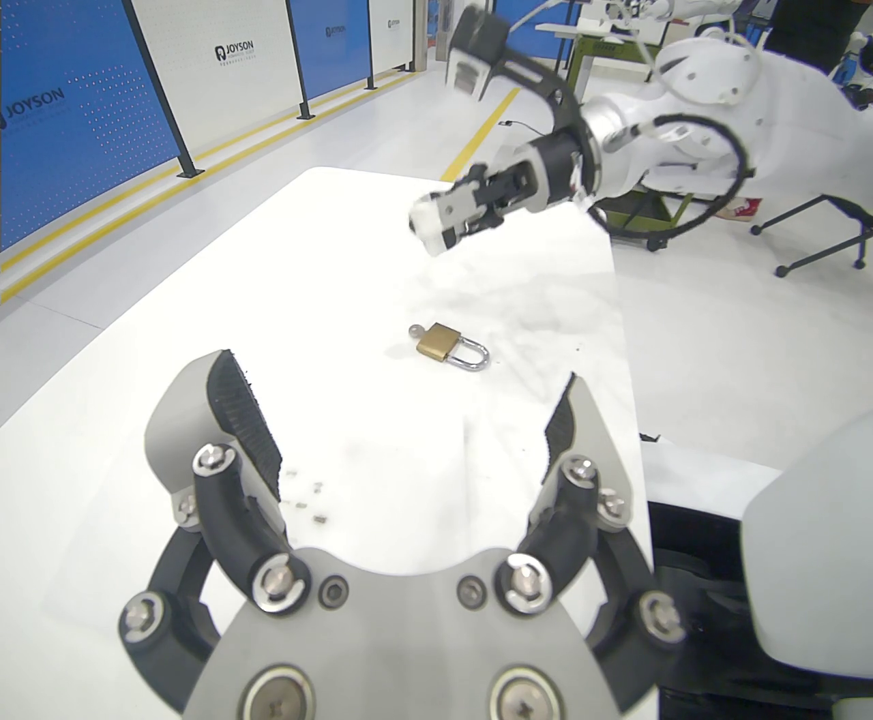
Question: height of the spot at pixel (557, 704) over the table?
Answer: 20.4cm

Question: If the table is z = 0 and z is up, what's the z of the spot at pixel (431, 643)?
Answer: 20.2cm

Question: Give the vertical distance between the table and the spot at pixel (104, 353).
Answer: 0.0cm

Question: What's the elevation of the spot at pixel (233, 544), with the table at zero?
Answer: 19.2cm

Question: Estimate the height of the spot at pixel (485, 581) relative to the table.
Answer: 19.9cm

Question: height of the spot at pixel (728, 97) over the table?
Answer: 23.5cm

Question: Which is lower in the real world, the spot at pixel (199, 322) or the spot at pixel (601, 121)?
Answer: the spot at pixel (199, 322)

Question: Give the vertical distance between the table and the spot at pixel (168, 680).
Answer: 19.2cm

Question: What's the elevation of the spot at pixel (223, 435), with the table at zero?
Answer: 18.8cm

